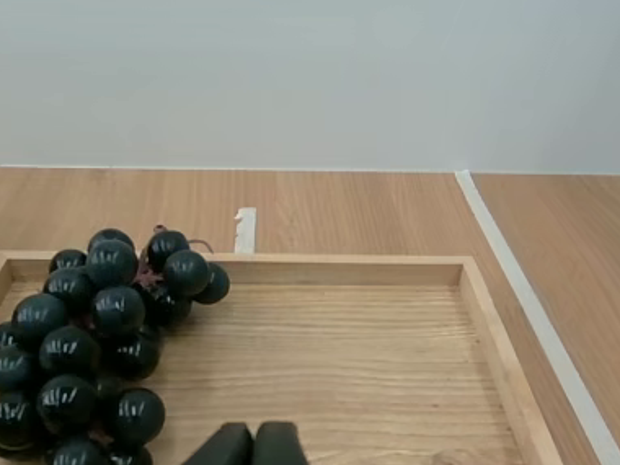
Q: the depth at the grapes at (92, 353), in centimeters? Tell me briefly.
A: Roughly 23.3 centimeters from the viewpoint.
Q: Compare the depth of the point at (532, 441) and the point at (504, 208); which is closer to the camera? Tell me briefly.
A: The point at (532, 441) is in front.
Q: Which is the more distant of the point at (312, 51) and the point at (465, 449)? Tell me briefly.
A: I'd go with the point at (312, 51).
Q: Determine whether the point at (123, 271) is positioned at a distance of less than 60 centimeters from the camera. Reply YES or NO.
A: YES
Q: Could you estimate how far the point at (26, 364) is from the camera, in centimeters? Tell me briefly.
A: Estimated at 23.3 centimeters.
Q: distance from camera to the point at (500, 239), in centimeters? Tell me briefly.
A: I'd say 41.7 centimeters.
